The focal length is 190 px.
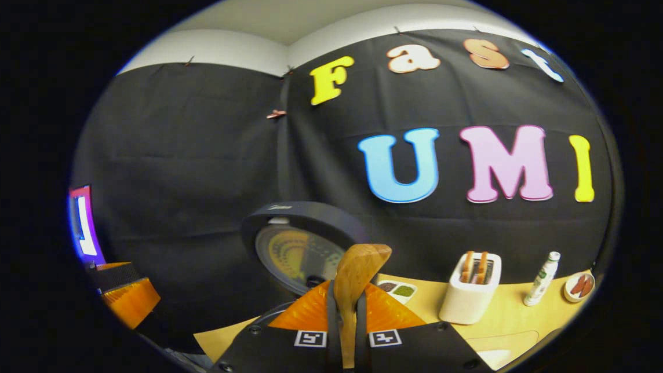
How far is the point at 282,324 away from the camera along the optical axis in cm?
6.9

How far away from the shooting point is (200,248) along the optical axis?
80.1 centimetres

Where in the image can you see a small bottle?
(542, 277)

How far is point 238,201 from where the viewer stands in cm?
97.7

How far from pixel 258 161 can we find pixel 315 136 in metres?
0.345

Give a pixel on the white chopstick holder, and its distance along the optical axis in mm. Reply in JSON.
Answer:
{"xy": [469, 295], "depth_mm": 253}

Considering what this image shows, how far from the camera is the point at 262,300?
3.117 feet

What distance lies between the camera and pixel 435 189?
2.037ft

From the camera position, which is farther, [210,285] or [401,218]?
[210,285]

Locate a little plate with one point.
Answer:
(579,286)

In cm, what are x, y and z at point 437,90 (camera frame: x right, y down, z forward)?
(43.4, -47.7, 59.3)

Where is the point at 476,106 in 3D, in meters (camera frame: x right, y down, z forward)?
(0.561, -0.382, 0.506)

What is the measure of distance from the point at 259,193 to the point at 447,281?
1.017 m

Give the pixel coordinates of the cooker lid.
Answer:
(298, 247)

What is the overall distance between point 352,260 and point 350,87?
943mm

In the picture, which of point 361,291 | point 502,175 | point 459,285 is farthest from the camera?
point 502,175

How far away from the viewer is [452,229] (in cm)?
57.7

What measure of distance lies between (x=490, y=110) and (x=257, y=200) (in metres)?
1.196

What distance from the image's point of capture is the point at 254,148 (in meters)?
0.954

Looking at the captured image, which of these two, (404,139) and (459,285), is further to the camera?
(404,139)

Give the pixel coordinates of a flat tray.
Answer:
[503, 348]

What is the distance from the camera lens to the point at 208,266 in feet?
2.675
